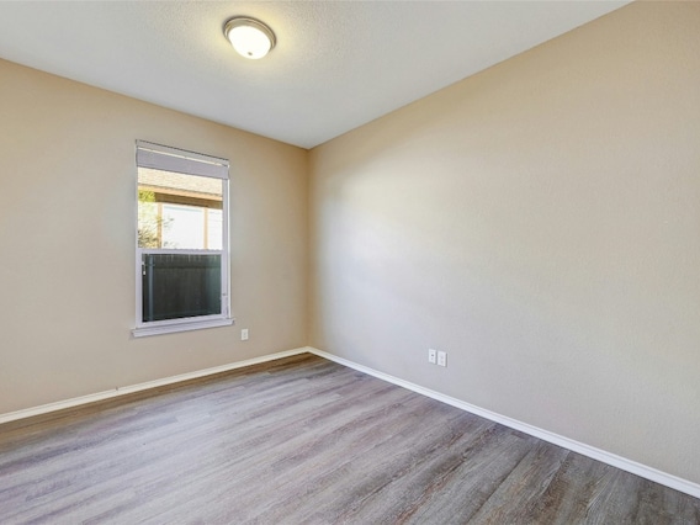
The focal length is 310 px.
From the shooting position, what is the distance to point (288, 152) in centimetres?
387

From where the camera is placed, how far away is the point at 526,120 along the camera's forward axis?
2.13 metres

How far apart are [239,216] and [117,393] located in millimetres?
1972

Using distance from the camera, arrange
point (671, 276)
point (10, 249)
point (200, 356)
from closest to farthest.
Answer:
1. point (671, 276)
2. point (10, 249)
3. point (200, 356)

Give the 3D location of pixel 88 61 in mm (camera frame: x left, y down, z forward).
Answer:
(1884, -1451, 2258)

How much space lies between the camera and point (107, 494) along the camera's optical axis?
158cm

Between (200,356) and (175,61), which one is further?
(200,356)

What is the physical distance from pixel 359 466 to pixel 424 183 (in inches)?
86.2

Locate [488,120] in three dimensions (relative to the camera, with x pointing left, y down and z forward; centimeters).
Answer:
(-104, -106, 232)

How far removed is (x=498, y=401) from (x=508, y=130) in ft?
6.47

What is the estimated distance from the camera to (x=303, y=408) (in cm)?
250

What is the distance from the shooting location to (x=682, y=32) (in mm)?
1578

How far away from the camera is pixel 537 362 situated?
2.08 metres

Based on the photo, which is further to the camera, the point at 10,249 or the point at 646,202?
the point at 10,249

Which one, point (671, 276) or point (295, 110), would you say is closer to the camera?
point (671, 276)

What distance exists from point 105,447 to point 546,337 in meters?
2.92

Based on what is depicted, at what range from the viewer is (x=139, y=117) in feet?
9.24

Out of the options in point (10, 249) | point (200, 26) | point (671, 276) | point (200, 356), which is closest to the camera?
point (671, 276)

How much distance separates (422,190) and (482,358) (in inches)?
58.0

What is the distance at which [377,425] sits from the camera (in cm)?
225

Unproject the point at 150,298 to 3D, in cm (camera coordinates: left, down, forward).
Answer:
(187, 34, 294)

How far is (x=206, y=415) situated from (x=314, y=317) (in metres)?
1.79

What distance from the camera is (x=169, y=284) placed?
10.0 feet
